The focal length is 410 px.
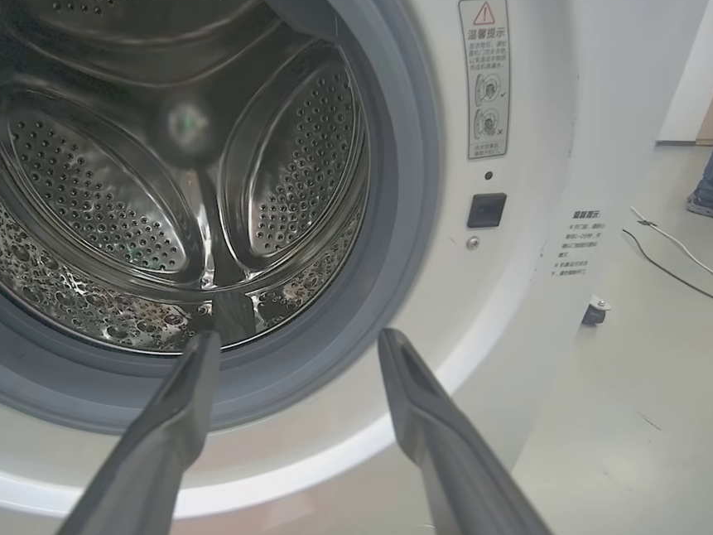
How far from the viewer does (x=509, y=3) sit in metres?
0.212

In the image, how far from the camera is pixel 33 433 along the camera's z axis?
24.6cm

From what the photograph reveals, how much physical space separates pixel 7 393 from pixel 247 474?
18.5 cm

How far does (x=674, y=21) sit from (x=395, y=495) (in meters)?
0.399

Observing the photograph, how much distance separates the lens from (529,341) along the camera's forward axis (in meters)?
0.318

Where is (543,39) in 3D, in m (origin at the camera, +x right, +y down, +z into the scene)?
(0.092, -0.114, 0.222)

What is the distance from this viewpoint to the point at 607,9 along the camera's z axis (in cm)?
21.4

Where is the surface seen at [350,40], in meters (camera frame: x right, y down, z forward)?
(-0.004, -0.116, 0.216)

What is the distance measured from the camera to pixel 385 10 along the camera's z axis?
19.9 centimetres

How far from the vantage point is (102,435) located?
26.5 cm

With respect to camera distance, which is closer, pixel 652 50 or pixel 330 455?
pixel 652 50

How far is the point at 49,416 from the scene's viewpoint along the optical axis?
0.244m

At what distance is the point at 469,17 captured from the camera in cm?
21.1

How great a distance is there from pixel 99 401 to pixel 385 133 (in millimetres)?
260

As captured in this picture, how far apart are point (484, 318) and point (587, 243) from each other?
8.0cm

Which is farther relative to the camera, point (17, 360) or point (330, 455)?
point (330, 455)

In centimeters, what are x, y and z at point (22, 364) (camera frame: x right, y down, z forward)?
(-22.0, 6.4, 23.1)

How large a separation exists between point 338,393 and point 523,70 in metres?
0.238

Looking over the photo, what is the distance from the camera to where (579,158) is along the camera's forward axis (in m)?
0.251

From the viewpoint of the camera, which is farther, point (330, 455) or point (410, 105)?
point (330, 455)

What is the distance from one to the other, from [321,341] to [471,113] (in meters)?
0.168
